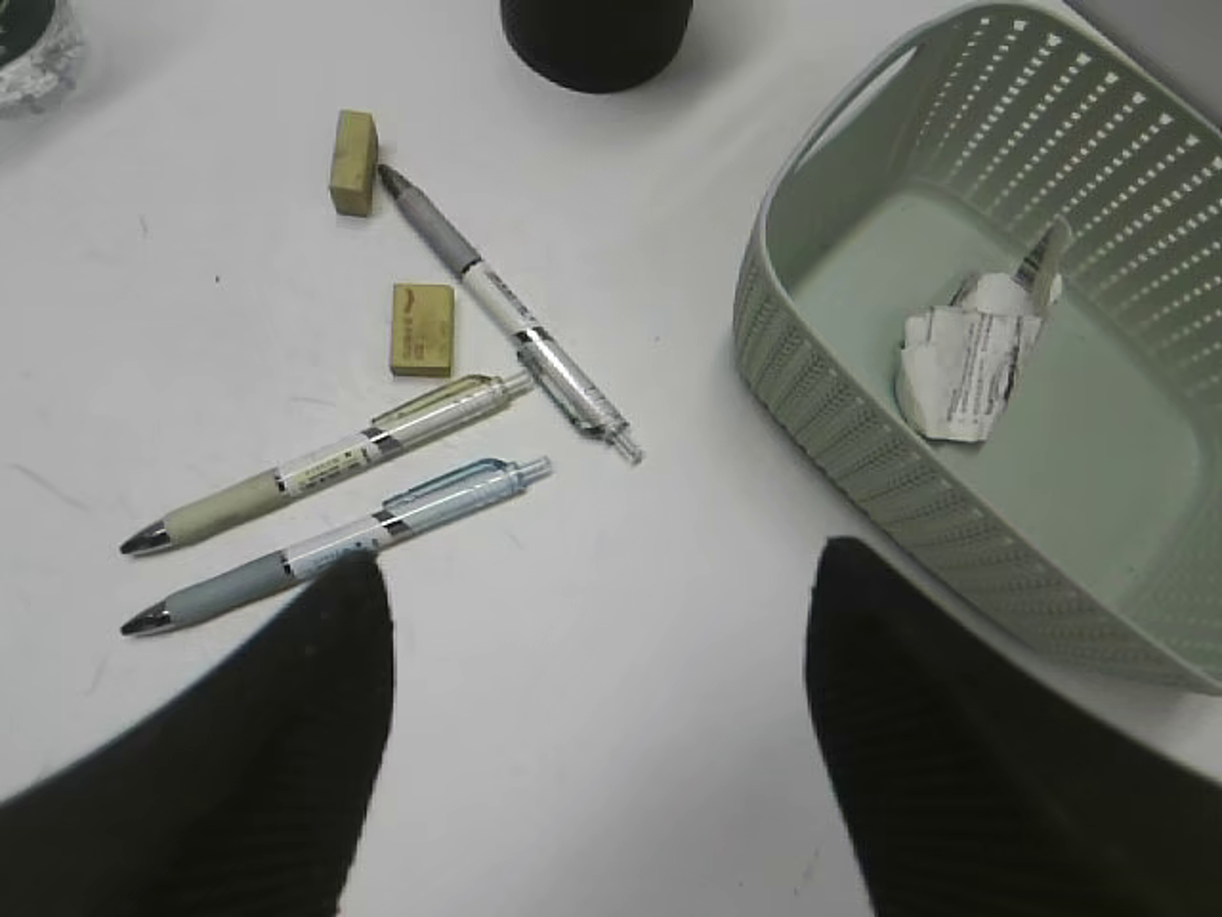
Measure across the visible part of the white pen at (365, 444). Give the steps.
Actual size ≈ 14.3 cm
Endpoints: (124, 553), (523, 374)
Apparent size = √((523 − 124)² + (553 − 374)²) = 437 px
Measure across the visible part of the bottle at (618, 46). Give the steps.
Actual size ≈ 6.6 cm
Endpoints: (512, 46), (678, 46)
Apparent size = 678 − 512 = 166 px
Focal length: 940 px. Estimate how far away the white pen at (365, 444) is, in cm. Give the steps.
Distance from the camera = focal length × actual size / apparent size = 940 × 14.3 / 437 = 30.8 cm
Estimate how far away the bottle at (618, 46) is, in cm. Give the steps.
Distance from the camera = focal length × actual size / apparent size = 940 × 6.6 / 166 = 37.4 cm
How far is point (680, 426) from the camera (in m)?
0.346
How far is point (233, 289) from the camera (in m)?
0.340
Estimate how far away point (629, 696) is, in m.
0.318
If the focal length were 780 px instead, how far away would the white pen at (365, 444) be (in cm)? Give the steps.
Distance from the camera = focal length × actual size / apparent size = 780 × 14.3 / 437 = 25.5 cm
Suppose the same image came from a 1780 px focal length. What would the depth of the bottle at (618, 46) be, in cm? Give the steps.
Distance from the camera = focal length × actual size / apparent size = 1780 × 6.6 / 166 = 70.8 cm
